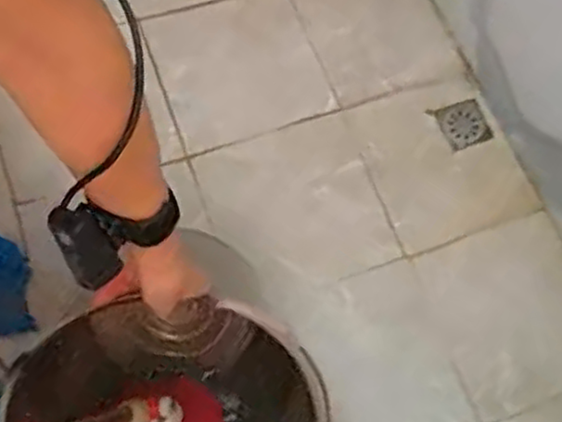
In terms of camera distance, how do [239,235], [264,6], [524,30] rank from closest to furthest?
[524,30]
[239,235]
[264,6]

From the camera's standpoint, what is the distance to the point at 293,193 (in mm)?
1212

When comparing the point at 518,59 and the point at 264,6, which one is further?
the point at 264,6

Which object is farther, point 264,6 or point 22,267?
point 264,6

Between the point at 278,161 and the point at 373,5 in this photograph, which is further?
the point at 373,5

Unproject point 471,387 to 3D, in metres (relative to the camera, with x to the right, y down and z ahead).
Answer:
(0.297, 0.274, 1.088)

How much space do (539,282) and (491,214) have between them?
13.9 cm

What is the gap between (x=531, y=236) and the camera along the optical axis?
1.189m

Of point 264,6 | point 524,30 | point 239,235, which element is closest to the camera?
point 524,30

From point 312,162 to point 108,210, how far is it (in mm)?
727

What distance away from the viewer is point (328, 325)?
114.4 cm

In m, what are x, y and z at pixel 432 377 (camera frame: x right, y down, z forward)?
(0.239, 0.262, 1.103)

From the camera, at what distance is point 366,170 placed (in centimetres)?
121.7

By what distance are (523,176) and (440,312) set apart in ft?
1.006

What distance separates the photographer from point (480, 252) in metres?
1.162

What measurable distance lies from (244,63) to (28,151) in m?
0.412

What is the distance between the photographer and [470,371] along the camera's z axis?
1.096m

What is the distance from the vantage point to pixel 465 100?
4.215ft

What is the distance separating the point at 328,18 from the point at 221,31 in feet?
0.680

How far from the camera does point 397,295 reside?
1157mm

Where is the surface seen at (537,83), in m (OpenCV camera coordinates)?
(0.402, -0.199, 1.099)

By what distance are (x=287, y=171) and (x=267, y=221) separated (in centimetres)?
9.5

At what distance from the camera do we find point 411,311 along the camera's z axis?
114.7cm
